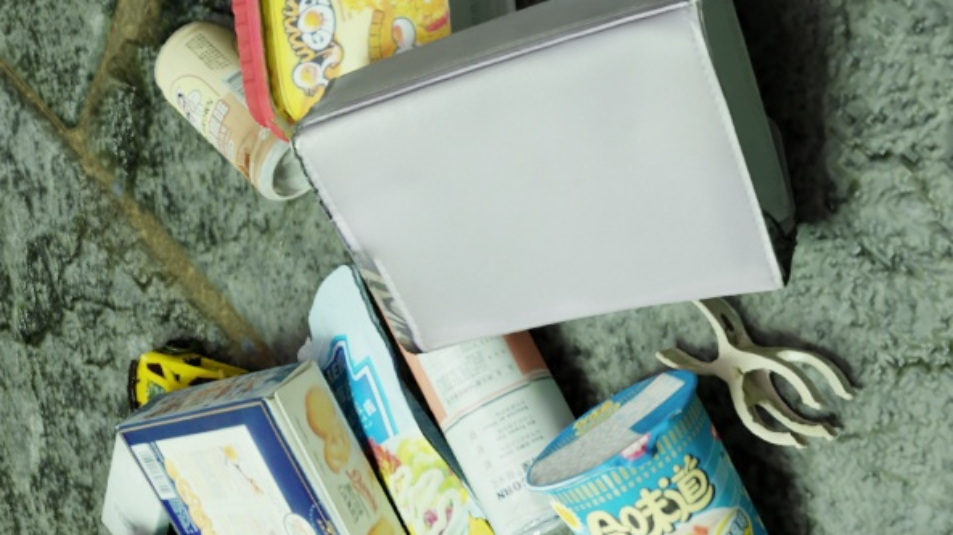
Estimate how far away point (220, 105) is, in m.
0.867
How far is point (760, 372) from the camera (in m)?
0.702
